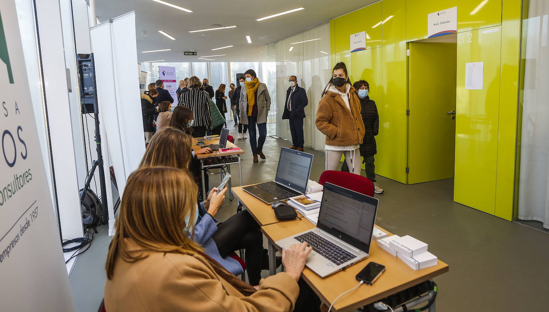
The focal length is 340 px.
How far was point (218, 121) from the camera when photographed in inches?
243

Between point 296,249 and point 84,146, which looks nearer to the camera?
point 296,249

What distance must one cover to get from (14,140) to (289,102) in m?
6.65

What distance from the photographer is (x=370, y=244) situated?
1536 millimetres

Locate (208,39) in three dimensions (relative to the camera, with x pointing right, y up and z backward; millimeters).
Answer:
(-1776, 3128, -9133)

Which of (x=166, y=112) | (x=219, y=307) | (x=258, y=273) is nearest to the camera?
(x=219, y=307)

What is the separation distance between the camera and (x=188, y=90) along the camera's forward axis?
564 cm

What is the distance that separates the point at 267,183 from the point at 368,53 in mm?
3846

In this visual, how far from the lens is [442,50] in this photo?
502 centimetres

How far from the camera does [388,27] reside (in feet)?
16.9

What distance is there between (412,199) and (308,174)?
2.61m

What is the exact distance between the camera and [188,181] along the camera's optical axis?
4.03 ft

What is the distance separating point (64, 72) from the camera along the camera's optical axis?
321 cm

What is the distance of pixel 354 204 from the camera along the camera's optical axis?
1.62 m

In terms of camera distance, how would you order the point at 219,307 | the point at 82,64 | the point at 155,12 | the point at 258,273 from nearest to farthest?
the point at 219,307 < the point at 258,273 < the point at 82,64 < the point at 155,12

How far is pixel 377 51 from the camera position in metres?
5.43

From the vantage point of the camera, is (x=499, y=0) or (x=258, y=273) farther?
(x=499, y=0)

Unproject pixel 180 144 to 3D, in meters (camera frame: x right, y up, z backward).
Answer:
(-0.63, 0.08, -2.27)

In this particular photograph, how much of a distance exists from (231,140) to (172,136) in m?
2.88

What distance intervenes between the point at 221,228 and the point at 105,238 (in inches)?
72.3

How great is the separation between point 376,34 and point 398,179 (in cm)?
231

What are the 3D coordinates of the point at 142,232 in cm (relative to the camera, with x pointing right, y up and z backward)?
(-43, -25, -110)

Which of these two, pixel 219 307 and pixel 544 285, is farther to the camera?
pixel 544 285
